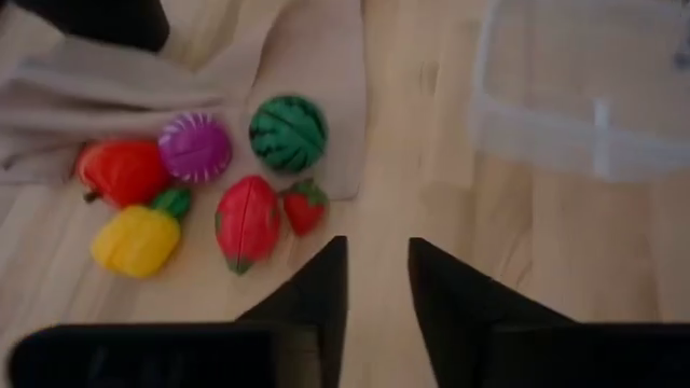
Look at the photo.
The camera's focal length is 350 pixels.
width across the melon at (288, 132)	2.2 in
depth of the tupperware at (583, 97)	12.8 in
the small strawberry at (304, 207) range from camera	10.3 in
